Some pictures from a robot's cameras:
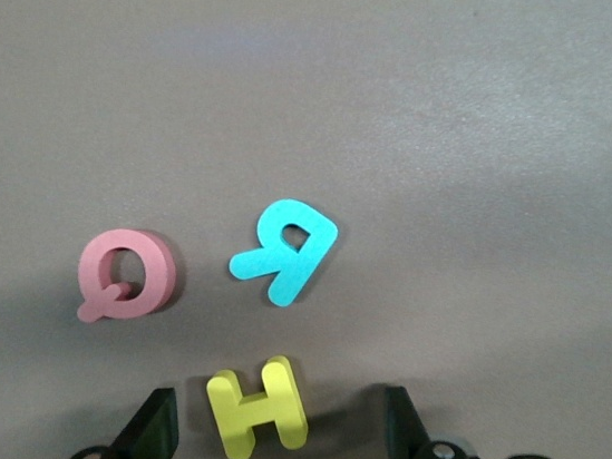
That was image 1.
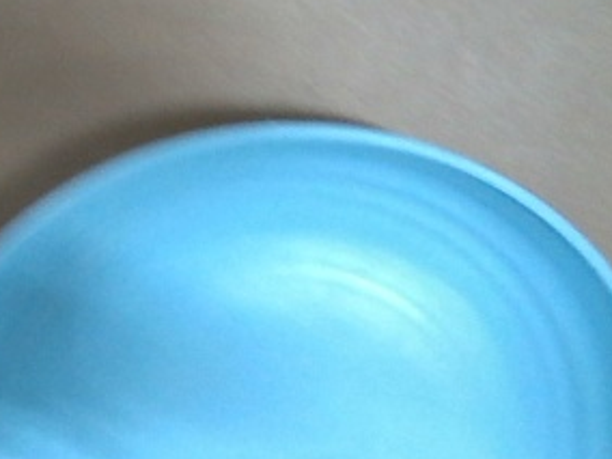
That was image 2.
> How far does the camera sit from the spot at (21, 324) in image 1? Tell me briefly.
Around 162mm.
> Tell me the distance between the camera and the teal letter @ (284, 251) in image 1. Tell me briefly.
About 145mm from the camera.
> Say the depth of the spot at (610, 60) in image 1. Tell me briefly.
About 145mm from the camera.
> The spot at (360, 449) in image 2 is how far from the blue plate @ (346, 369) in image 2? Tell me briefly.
approx 24mm
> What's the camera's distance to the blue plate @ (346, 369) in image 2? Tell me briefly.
It's about 226mm away.
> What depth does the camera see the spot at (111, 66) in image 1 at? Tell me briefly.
It's roughly 157mm from the lens.
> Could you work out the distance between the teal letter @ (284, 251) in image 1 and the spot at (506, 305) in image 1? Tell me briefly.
They're about 80mm apart.
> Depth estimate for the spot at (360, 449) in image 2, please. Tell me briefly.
Looks like 232mm.
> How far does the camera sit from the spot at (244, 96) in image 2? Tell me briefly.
Maybe 207mm.
